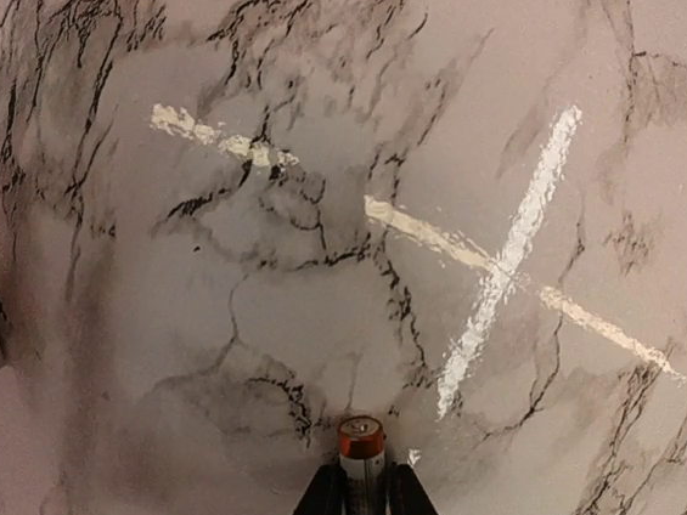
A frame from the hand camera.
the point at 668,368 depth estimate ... 96mm
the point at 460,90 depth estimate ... 83mm
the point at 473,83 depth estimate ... 83mm
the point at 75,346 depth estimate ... 86mm
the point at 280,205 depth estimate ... 84mm
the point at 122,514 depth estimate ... 93mm
